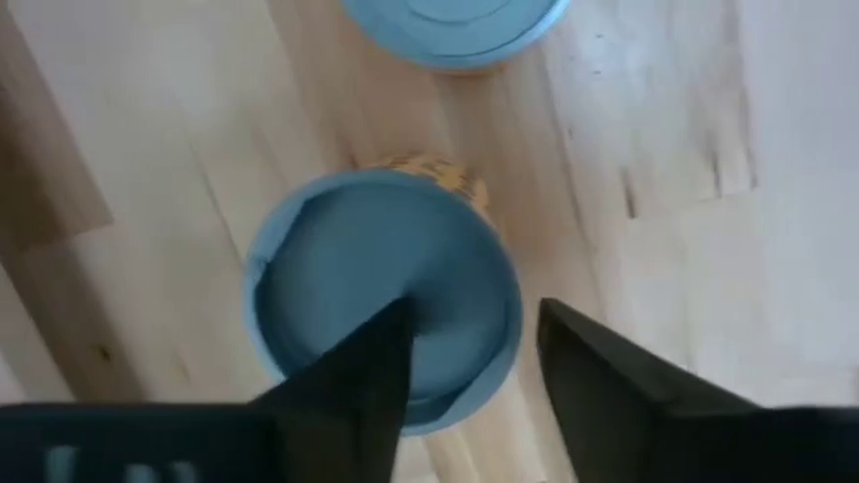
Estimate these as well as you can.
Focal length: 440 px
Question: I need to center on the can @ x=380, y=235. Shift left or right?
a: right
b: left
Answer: b

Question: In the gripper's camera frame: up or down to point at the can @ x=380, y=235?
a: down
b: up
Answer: b

